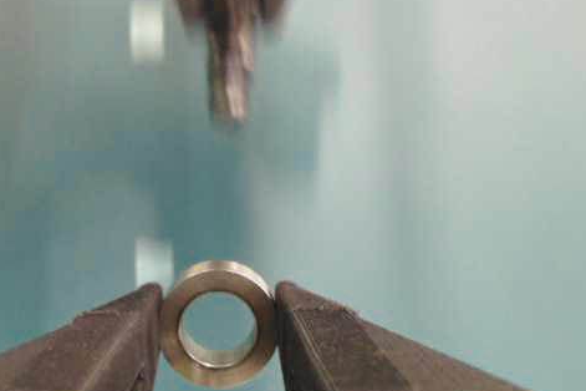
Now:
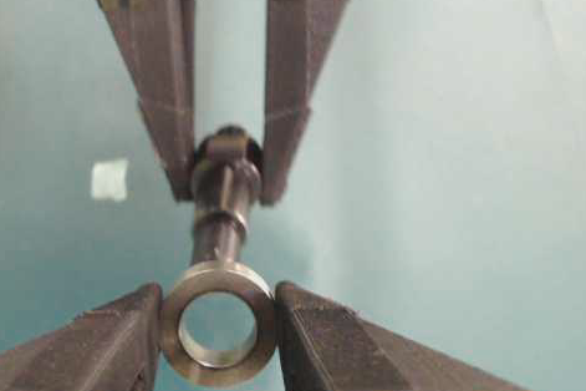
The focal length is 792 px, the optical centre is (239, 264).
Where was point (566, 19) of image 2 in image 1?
out of view
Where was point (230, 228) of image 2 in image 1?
moved
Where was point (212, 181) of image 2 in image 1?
moved
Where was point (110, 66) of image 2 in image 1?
out of view
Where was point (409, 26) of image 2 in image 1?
out of view
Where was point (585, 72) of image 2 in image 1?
out of view
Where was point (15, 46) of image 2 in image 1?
out of view
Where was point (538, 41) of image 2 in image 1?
out of view
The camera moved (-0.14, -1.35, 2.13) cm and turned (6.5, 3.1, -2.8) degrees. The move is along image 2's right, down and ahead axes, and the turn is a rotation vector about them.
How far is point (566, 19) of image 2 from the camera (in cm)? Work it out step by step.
Same point in image 1: out of view, so can't triangulate
Estimated depth: about 32.0 cm
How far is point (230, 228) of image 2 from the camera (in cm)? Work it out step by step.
Same point in image 1: it moved, so can't triangulate
Estimated depth: about 14.1 cm
